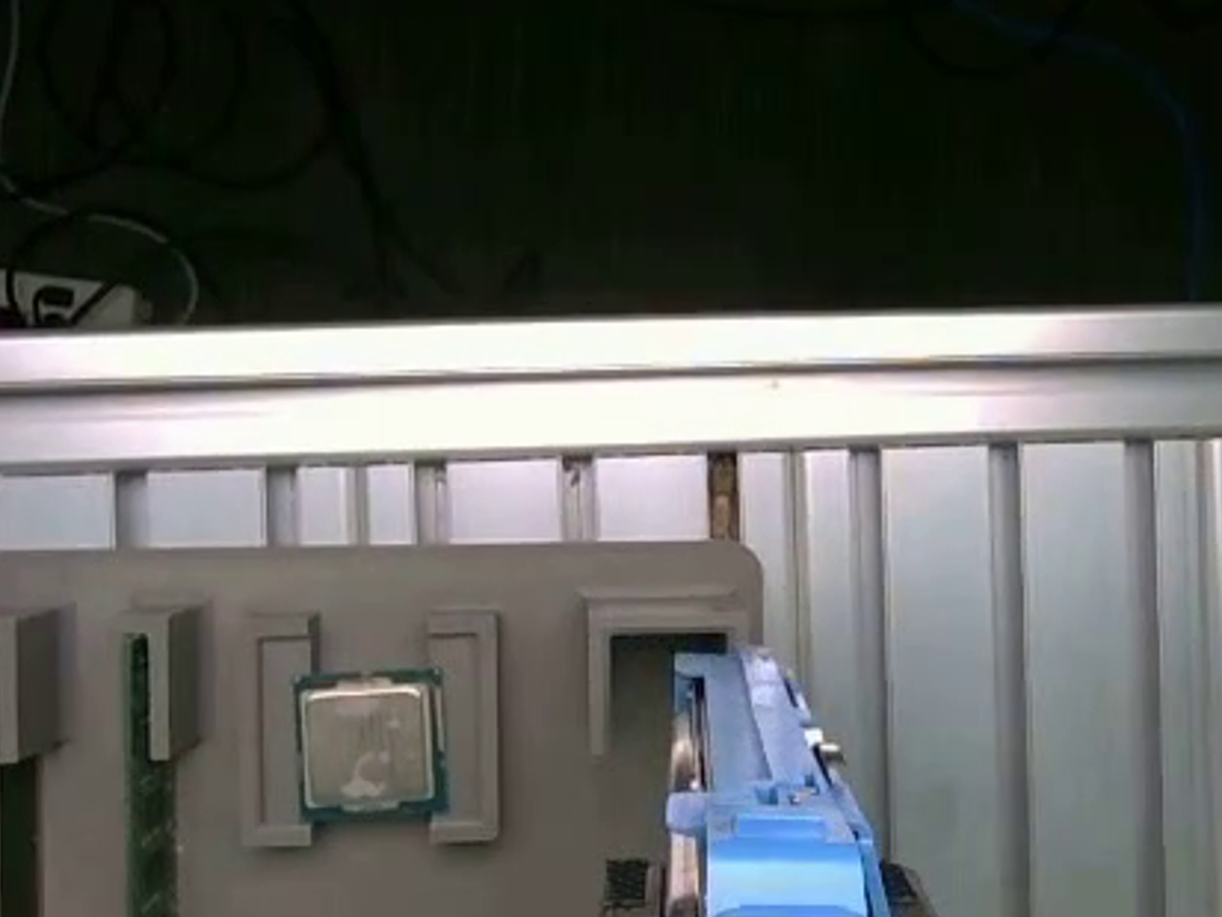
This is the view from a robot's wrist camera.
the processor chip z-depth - 29 centimetres
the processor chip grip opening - 3 centimetres
